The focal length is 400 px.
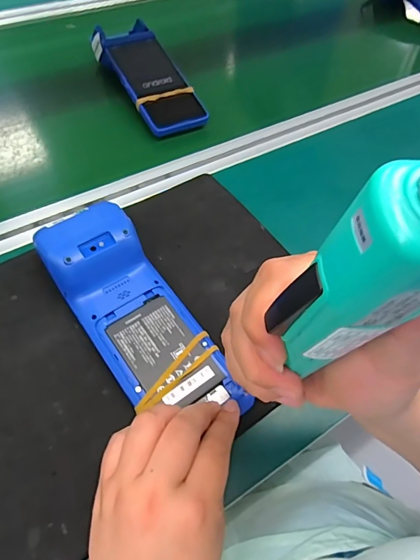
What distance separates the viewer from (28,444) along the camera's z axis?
296mm

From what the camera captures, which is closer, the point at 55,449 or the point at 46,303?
the point at 55,449

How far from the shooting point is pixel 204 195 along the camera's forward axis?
454 mm

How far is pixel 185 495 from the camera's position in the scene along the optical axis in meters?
0.233

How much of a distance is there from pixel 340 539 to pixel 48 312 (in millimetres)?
299

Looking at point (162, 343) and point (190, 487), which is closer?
point (190, 487)

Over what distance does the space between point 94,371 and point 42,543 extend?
0.117m

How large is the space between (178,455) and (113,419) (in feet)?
0.310

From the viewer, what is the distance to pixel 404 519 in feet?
1.166

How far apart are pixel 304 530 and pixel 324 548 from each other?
19 millimetres

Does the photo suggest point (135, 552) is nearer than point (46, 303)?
Yes

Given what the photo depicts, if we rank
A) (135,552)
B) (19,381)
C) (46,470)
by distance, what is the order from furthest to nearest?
1. (19,381)
2. (46,470)
3. (135,552)

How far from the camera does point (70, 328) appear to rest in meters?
0.348

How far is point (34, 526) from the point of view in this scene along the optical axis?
0.271m

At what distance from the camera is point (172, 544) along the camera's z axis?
0.729 feet

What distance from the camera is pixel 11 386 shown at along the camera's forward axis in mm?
318

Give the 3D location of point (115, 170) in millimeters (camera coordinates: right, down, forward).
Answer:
(-373, -433, 1579)

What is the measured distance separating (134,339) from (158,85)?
0.369 metres

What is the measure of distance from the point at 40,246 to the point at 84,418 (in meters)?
0.145

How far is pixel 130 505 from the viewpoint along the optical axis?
231 millimetres

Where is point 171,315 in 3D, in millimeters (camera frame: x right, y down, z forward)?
(-33, 30, 344)

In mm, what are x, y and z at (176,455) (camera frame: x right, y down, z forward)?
(-20, 104, 242)

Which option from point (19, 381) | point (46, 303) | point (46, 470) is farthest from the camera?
point (46, 303)
